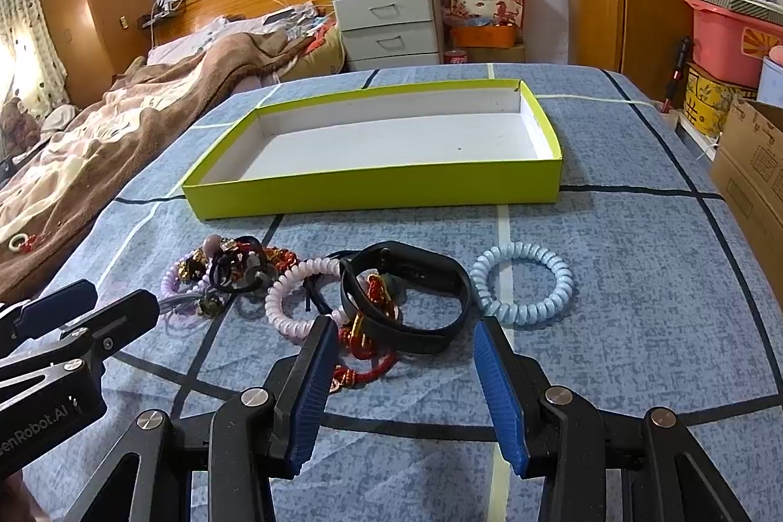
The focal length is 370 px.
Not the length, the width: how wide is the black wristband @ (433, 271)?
~6 cm
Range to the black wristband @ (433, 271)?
~18 cm
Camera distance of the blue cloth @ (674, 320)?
~15 cm
